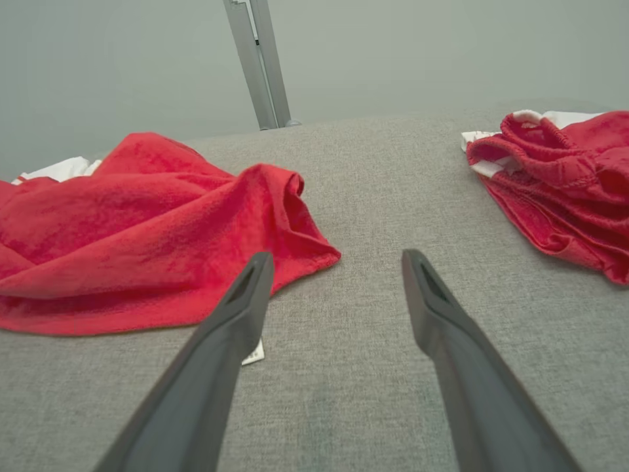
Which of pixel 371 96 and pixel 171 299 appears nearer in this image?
pixel 171 299

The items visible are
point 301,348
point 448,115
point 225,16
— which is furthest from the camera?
point 225,16

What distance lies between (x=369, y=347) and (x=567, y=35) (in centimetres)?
66.7

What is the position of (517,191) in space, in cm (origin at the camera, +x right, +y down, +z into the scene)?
(13.7, -3.0, 21.2)

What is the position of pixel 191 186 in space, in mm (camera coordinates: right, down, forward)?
(-77, -31, 205)

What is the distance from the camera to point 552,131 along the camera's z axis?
19.6 cm

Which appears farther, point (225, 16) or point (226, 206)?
point (225, 16)

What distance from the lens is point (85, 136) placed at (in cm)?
68.5

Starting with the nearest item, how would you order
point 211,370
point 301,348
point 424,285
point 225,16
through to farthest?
point 211,370, point 424,285, point 301,348, point 225,16

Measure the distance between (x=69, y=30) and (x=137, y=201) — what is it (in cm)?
56.0

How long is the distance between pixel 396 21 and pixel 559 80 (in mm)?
326

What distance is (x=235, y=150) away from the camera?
1.098 ft

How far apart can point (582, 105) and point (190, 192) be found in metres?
0.427

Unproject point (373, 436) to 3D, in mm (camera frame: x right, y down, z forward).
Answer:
(24, 84, 133)

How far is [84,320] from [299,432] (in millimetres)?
142

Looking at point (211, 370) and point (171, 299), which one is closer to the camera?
point (211, 370)

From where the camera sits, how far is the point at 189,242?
7.27 inches

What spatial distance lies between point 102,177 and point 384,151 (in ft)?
0.715

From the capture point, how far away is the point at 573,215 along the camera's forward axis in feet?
0.594

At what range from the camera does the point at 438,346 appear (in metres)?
0.079

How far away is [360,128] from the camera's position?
33.8cm

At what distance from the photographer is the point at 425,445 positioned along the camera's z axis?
12.8 centimetres

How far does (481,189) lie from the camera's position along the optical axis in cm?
23.2
